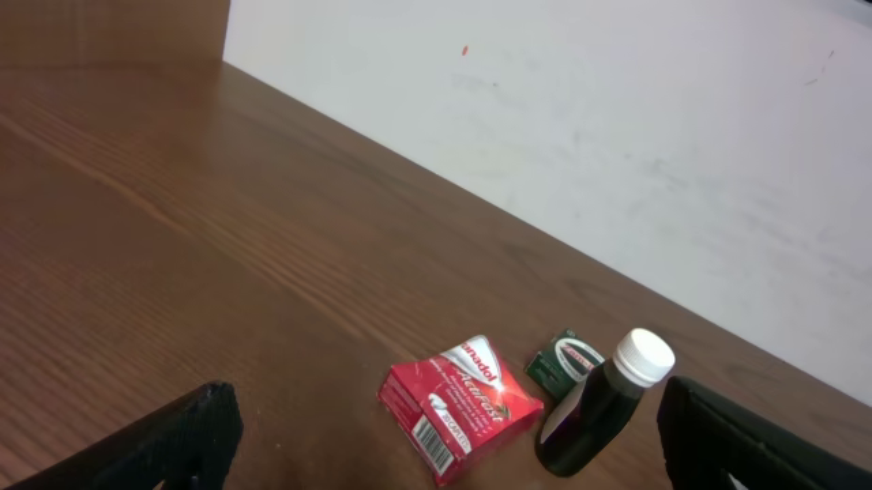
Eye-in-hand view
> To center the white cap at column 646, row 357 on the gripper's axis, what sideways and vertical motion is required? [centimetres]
12 cm right and 10 cm down
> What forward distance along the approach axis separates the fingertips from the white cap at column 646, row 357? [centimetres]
13 cm
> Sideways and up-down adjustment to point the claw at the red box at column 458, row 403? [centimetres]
1 cm right and 13 cm down
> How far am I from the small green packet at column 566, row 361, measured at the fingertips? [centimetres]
29 cm
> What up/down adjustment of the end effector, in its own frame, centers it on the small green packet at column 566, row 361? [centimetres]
17 cm down
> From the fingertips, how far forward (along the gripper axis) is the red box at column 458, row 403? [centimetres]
13 cm
